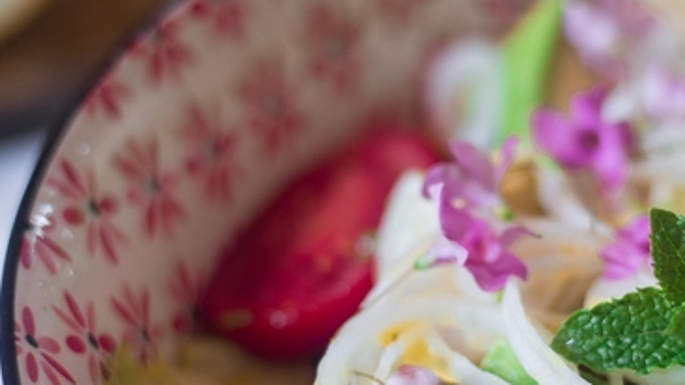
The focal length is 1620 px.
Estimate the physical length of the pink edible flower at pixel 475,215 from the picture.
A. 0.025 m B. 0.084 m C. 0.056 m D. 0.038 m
A
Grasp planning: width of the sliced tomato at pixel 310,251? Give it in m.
0.026 m.
